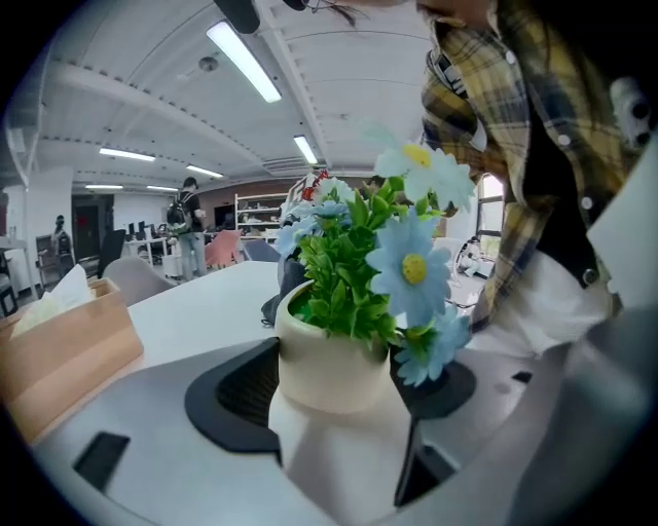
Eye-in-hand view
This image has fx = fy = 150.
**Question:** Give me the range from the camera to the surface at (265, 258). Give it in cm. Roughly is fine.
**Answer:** 88 centimetres

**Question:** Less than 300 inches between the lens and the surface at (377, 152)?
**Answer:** yep

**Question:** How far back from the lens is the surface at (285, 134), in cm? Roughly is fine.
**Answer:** 263 centimetres

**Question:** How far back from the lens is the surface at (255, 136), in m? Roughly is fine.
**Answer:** 2.57 metres

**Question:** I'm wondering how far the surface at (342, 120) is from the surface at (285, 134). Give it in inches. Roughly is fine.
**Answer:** 49 inches

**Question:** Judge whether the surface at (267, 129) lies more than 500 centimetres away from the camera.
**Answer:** nope

